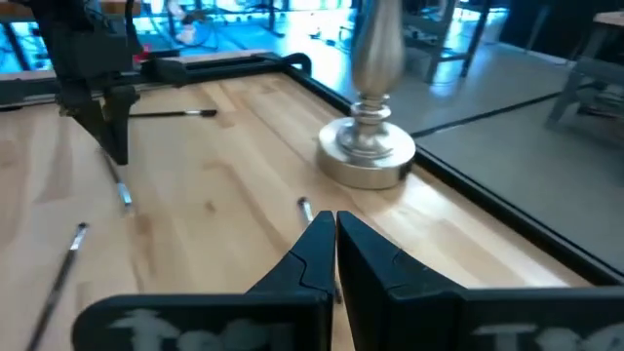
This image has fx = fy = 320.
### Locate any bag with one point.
I'd need a view that shows the bag, and this one doesn't.

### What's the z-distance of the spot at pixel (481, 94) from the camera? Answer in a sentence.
The scene depth at the spot at pixel (481, 94) is 2.965m.

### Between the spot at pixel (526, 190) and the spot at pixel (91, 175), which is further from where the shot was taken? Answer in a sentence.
Of the spot at pixel (91, 175) and the spot at pixel (526, 190), the one with the larger depth is the spot at pixel (526, 190).

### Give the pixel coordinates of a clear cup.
I don't see the clear cup anywhere in the frame.

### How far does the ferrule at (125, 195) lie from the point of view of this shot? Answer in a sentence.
The depth of the ferrule at (125, 195) is 0.356m.

